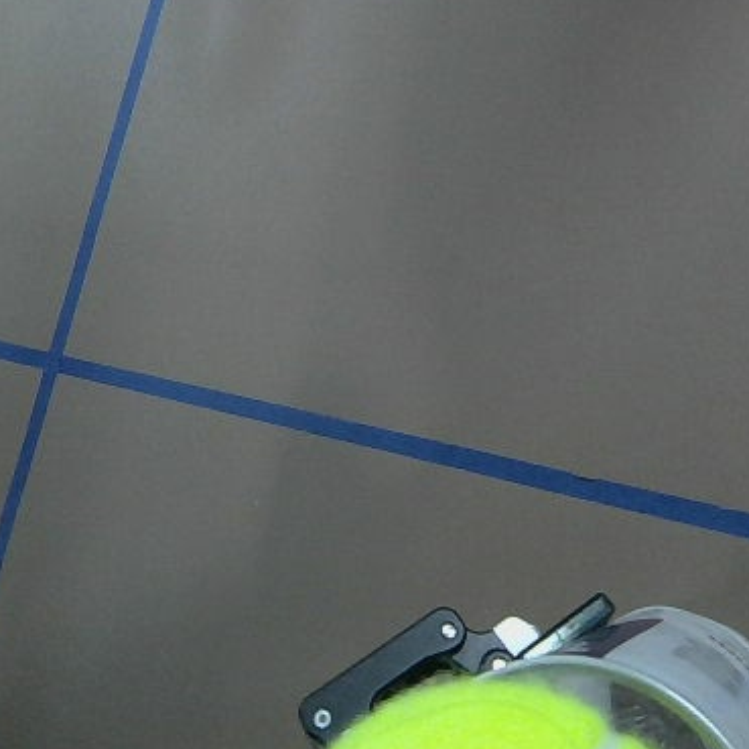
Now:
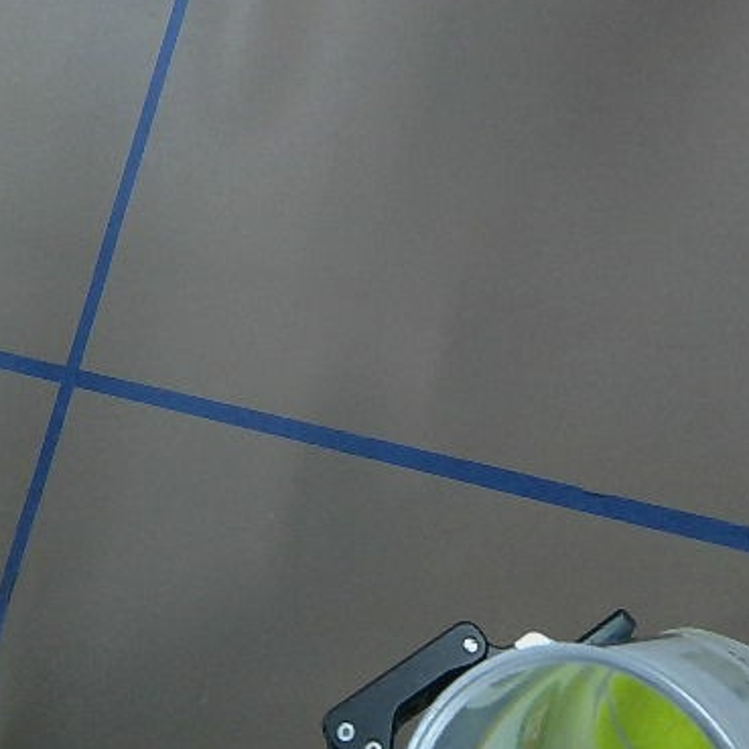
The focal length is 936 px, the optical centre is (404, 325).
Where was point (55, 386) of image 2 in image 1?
[38, 372]
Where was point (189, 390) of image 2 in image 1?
[173, 376]
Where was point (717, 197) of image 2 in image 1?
[708, 177]
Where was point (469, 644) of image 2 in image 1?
[448, 630]
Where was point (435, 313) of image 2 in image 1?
[422, 296]
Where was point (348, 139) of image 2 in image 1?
[332, 119]
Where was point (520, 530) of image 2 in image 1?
[508, 516]
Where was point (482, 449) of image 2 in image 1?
[469, 434]
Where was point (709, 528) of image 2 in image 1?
[699, 513]
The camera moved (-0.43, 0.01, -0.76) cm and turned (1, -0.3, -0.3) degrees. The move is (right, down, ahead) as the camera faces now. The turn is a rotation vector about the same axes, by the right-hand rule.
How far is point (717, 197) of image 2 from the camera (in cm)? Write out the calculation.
In image 1: (708, 177)
Lens distortion: small
With the camera's turn undone = (708, 177) rotated by (-1, 0.3, 0.3) degrees = (713, 195)
Disparity in x = 713 − 717 = -4 px, too small to triangulate
Depth ≈ 41.6 cm
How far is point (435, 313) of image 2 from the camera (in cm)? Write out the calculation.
In image 1: (422, 296)
Lens distortion: small
With the camera's turn undone = (422, 296) rotated by (-1, 0.3, 0.3) degrees = (427, 312)
Disparity in x = 427 − 435 = -8 px, too small to triangulate
Depth ≈ 45.6 cm
